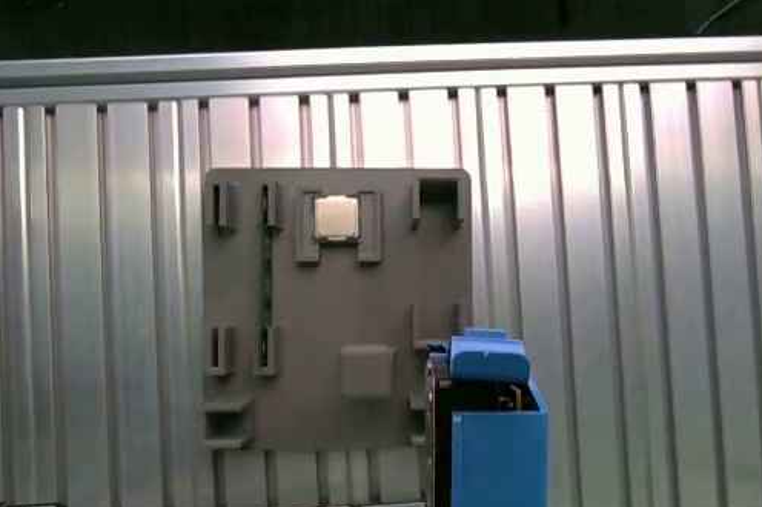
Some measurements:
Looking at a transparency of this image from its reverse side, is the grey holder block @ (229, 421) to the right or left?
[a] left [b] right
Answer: b
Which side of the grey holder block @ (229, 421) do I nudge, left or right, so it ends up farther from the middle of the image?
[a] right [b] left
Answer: a
